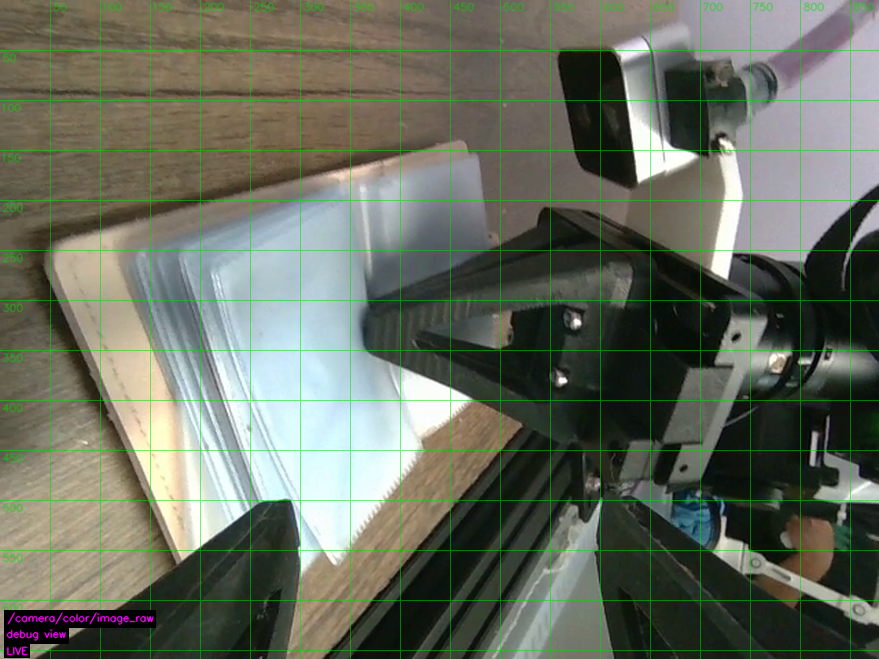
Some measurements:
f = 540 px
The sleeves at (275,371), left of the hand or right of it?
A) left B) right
A

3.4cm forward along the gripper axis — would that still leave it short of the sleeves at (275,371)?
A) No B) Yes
B

